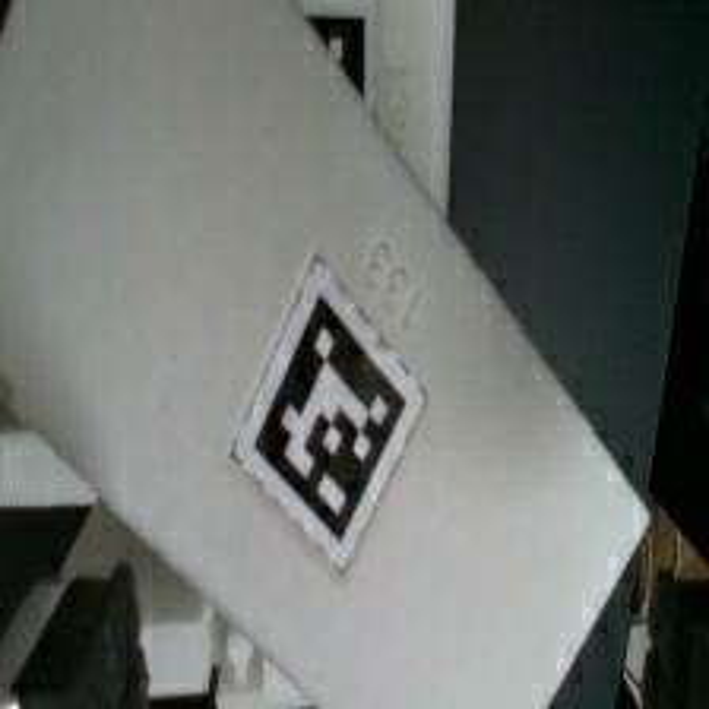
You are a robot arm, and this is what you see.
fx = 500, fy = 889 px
Give me the depth of point (444, 147). Use centimetres. No need to be exact. Tell me briefly.
Roughly 12 cm.

How much more remote from the camera is point (628, 295) than point (257, 508)? Use centimetres. No need to be exact. Answer in a sentence.
It's 19 cm farther away.

Depth check: which is nearer the camera, point (682, 52) or point (409, 181)? Tell me briefly.
Point (409, 181), by the look of it.

Determine the distance from point (682, 52) to point (409, 181). Use centimetres. No need to be exact. Tell me briefly.
Just about 24 cm.

Compute the depth of point (257, 413) in camera coordinates. Use centimetres. No need to be exact. Answer in a sentence.
Its depth is about 9 cm.

Point (628, 295) to point (257, 508), how far? Use centimetres. No need to be exact. Tell me briefly.
About 25 cm apart.

